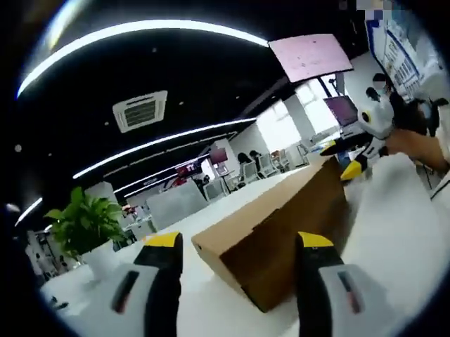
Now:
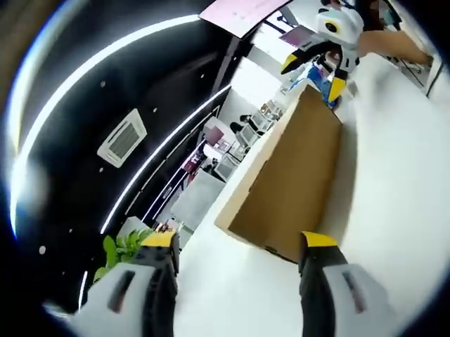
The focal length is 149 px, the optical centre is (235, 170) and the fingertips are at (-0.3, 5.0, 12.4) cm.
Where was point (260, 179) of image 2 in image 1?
[265, 223]
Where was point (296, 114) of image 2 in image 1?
[315, 177]
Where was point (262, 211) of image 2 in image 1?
[255, 251]
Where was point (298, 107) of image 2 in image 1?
[319, 172]
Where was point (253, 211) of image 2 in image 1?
[248, 248]
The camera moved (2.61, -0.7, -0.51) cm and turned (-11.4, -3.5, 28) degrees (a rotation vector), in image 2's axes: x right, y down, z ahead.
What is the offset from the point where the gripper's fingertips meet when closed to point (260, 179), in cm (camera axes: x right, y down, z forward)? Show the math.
Match in image 1: (265, 223)
Lens distortion: too large to triangulate
Depth by eye ≈ 14.4 cm
Right of the camera = (x − centre x) × depth / focal length = (260 − 235) × 14.4 / 149 = 2.4 cm
Down from the camera = (y − centre y) × depth / focal length = (179 − 170) × 14.4 / 149 = 0.9 cm
From the fingertips = (right, down, depth) − fingertips = (2.4, 0.9, 14.4) − (-0.3, 5.0, 12.4) = (2.7, -4.1, 2.0) cm
Between the fingers? no
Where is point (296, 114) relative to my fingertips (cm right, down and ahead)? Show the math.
Match in image 1: (315, 177)
Lens distortion: too large to triangulate
Depth by eye ≈ 19.0 cm
Right of the camera ≈ 8.7 cm
Down from the camera ≈ -8.1 cm
From the fingertips = (right, down, depth) − fingertips = (8.7, -8.1, 19.0) − (-0.3, 5.0, 12.4) = (9.0, -13.1, 6.6) cm
Between the fingers? no
